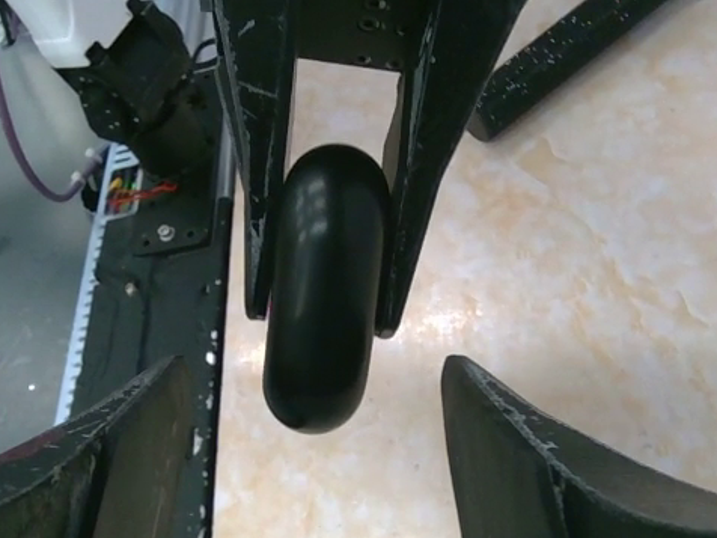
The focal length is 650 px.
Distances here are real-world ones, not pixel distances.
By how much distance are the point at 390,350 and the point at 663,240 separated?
7.44 inches

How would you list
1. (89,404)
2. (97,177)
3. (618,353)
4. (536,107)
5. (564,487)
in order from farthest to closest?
(97,177) → (536,107) → (89,404) → (618,353) → (564,487)

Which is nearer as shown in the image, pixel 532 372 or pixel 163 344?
pixel 532 372

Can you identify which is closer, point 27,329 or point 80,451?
point 80,451

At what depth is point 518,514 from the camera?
91mm

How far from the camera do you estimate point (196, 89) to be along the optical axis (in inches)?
23.14

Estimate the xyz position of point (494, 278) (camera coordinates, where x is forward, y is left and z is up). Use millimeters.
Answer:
(443, -91, -6)

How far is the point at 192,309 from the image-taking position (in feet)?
1.624

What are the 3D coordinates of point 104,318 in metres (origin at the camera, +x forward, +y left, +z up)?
(0.508, 0.202, -0.039)

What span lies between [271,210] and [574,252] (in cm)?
33.4

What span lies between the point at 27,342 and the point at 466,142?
385 mm

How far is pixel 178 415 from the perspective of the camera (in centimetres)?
13.0

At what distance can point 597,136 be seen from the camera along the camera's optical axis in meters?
0.477

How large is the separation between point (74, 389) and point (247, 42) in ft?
1.389

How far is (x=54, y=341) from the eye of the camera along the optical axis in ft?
1.677

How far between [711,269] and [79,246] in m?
0.485

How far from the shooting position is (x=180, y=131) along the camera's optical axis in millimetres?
526

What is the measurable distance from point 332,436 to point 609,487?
352mm

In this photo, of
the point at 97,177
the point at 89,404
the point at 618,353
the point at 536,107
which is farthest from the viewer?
the point at 97,177

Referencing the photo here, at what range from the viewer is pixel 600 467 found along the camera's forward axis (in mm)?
87

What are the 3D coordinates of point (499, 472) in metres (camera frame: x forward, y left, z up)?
(0.100, -0.021, -0.031)

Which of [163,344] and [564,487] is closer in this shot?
[564,487]

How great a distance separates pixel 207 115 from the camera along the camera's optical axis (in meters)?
0.586
